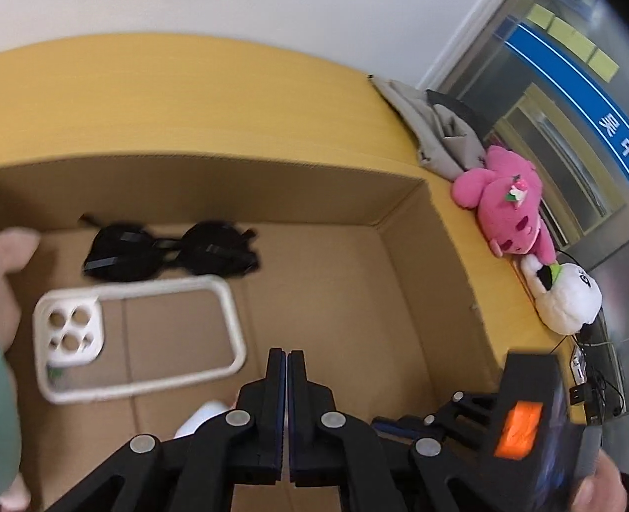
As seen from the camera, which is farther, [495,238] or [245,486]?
[495,238]

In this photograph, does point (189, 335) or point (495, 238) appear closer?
point (189, 335)

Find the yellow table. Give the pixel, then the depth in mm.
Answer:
[165, 95], 337 mm

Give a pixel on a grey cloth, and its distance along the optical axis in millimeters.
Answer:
(434, 131), 569 millimeters

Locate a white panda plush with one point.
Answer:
[566, 298]

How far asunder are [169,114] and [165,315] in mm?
263

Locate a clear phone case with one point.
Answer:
(138, 338)

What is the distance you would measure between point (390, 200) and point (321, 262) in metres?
0.097

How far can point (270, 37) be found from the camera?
1.861 feet

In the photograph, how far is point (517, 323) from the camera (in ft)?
1.352

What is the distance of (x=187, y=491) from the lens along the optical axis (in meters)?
0.045

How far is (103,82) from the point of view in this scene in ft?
1.010

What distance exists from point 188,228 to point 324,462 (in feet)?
0.709

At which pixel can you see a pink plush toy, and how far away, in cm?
(510,206), 42.2 cm

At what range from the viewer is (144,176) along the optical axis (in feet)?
0.577

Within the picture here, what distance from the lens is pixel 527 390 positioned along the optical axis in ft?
0.306

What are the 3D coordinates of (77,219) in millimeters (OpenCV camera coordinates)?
(-178, -31, 179)

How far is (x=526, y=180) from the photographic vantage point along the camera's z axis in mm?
484

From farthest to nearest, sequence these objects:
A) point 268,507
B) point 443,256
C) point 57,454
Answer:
1. point 443,256
2. point 268,507
3. point 57,454

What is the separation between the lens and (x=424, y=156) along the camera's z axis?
0.519 m

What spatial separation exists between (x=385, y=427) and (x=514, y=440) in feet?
0.446

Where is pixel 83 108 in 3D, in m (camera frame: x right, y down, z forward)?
(-0.283, -0.194, 0.269)
